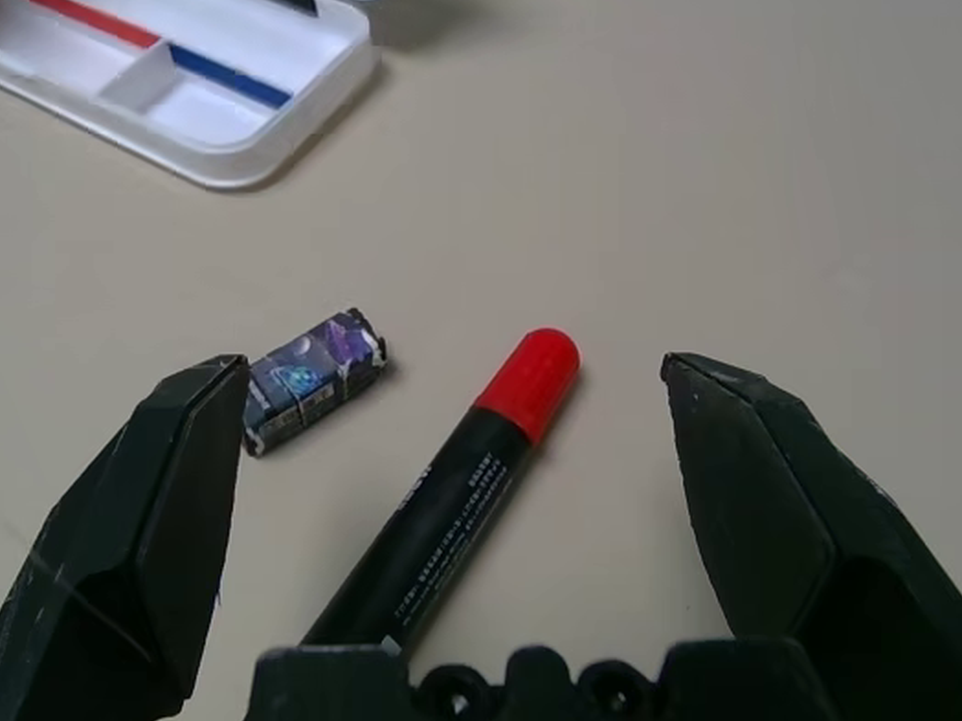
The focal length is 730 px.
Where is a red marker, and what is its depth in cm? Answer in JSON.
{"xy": [448, 503], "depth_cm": 15.0}
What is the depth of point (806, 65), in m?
0.262
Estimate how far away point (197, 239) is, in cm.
20.9
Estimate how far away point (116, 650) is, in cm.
7.9
